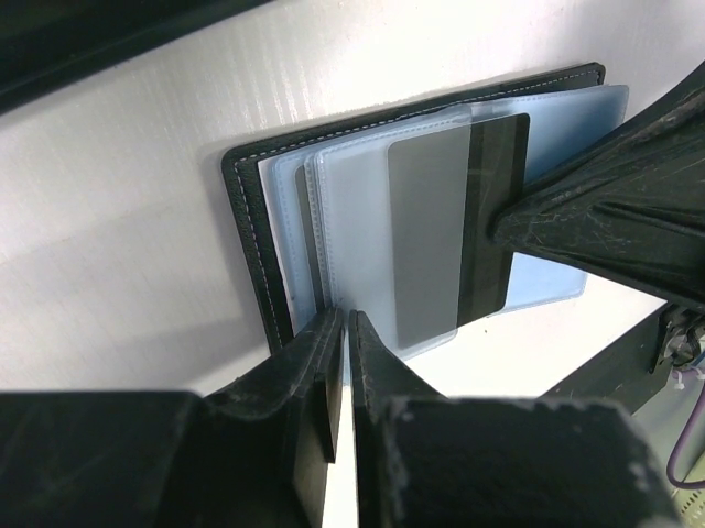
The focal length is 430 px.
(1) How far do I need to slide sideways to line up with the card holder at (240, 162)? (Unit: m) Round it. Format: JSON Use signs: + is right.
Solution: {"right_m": -0.03}
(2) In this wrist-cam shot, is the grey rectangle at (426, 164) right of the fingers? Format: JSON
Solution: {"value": true}
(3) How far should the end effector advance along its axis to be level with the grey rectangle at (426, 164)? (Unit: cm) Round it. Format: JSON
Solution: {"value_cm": 3}
